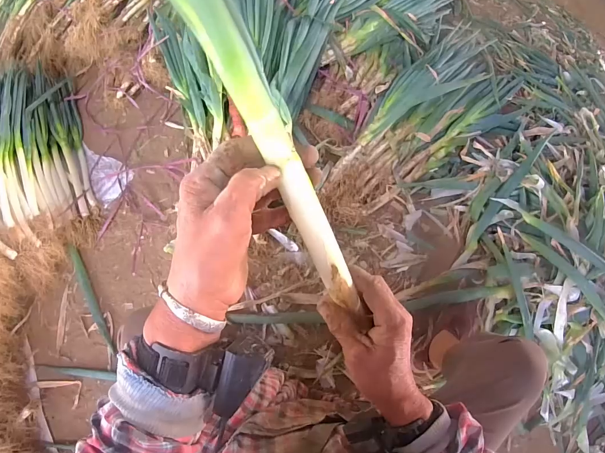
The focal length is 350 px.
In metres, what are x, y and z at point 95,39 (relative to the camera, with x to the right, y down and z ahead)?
(-0.797, -0.795, 1.107)

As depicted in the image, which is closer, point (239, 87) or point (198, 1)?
point (198, 1)

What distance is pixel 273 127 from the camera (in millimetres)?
232

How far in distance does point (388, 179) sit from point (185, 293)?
87.3 centimetres

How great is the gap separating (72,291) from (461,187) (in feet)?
3.92

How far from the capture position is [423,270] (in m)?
0.92

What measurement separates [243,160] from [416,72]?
1.03m

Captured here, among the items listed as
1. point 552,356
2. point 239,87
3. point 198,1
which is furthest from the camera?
point 552,356

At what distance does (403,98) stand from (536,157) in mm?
470

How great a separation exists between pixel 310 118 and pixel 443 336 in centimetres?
73.9

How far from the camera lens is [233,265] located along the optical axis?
0.739ft

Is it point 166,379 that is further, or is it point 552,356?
point 552,356

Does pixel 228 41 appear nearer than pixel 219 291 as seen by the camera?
Yes

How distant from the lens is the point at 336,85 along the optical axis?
111.2 cm

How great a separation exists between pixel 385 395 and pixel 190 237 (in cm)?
22.0

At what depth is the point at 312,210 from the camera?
0.880ft

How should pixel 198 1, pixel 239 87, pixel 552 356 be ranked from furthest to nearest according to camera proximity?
pixel 552 356 → pixel 239 87 → pixel 198 1

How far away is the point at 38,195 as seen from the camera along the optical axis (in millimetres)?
899

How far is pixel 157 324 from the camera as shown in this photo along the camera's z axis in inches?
8.71

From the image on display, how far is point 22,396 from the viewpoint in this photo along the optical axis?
2.197 ft

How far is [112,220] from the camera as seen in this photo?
963 mm

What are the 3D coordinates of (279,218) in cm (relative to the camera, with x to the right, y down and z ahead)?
(-1.9, -0.7, 29.0)

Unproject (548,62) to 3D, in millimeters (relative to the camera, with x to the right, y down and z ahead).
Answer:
(1255, -842, 1304)
